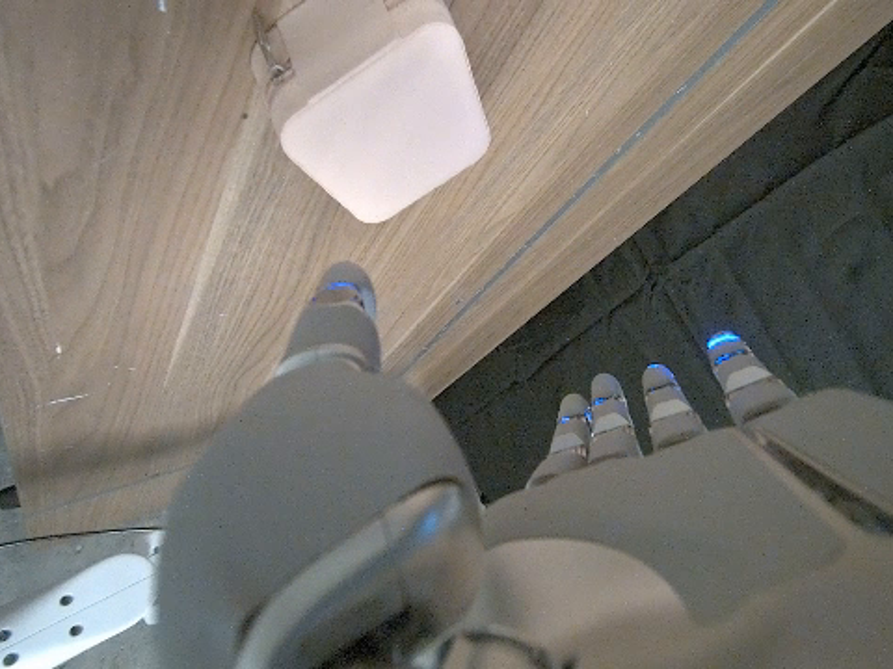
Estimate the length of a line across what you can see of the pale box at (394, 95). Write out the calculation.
Actual span ≈ 10.0 cm
Edge pixels: (275, 131), (471, 73)
Span in pixels = √((471 − 275)² + (131 − 73)²) = 204 px
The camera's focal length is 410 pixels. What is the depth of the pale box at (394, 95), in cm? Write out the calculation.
Depth = focal length × actual span ÷ span in pixels = 410 × 10.0 ÷ 204 = 20.1 cm
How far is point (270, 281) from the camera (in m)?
0.353
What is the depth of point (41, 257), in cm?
23.7
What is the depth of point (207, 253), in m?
0.295
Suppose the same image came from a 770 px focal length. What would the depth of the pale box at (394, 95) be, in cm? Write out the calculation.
Depth = focal length × actual span ÷ span in pixels = 770 × 10.0 ÷ 204 = 37.7 cm
